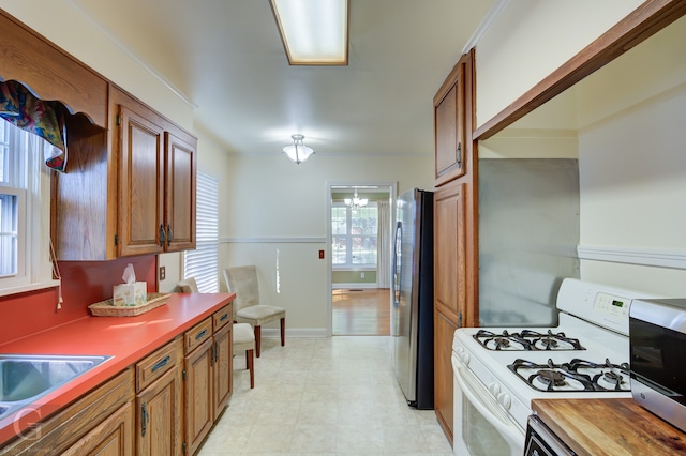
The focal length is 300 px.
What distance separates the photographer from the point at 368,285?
768 centimetres

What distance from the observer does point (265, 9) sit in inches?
58.5

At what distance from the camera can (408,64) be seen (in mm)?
1999

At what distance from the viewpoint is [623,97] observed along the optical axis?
1.45 m

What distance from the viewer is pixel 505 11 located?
1.43m

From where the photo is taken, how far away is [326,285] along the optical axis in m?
4.21

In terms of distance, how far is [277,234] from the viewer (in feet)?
13.9

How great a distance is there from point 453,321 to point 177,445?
1.73 meters

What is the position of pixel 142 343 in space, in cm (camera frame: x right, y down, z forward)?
(-91, 52, 139)

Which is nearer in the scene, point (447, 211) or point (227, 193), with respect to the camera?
point (447, 211)

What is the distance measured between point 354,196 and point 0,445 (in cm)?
664

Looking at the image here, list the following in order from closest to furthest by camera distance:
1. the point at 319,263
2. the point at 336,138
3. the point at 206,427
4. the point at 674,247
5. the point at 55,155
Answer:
1. the point at 674,247
2. the point at 55,155
3. the point at 206,427
4. the point at 336,138
5. the point at 319,263

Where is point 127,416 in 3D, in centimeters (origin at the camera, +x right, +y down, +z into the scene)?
(-89, 78, 126)

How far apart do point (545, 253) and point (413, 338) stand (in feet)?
3.90

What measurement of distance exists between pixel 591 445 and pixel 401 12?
181 cm

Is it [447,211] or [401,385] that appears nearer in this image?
[447,211]

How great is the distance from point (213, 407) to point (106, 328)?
0.96 meters

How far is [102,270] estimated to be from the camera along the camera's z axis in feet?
6.20

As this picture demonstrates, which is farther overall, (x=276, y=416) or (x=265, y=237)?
(x=265, y=237)

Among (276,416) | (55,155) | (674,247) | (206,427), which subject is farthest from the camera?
(276,416)

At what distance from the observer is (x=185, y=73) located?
212cm

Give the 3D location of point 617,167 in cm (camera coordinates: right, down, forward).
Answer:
(135, -30, 149)

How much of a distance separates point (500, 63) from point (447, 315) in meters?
1.50
